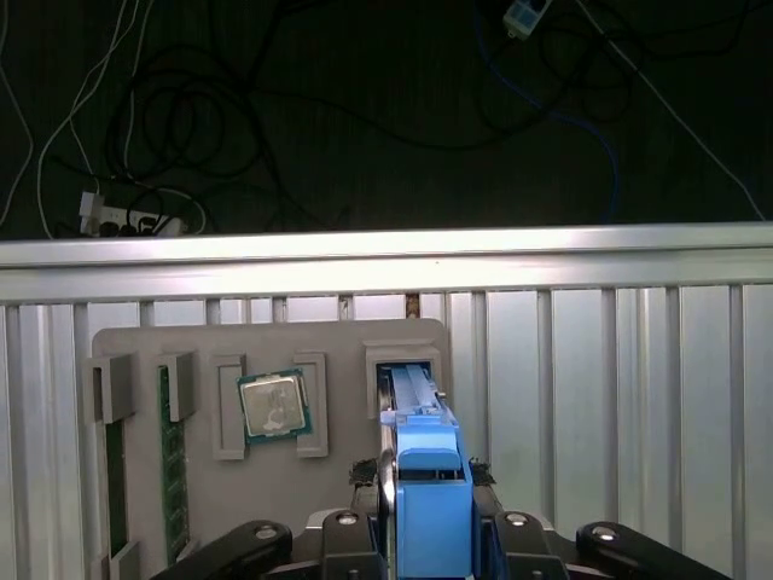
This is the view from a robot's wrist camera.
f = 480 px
Does the grey holder tray at (144, 344) need to be pushed right or left to be horizontally centred in the photo?
right
The processor chip: which way does the grey holder tray at (144, 344) have to move to get there, right or left?
right
Horizontally, relative to the processor chip, is the disk left or right in the picture?
right
Is the width of the processor chip over 7.2 cm? Return a boolean.
false
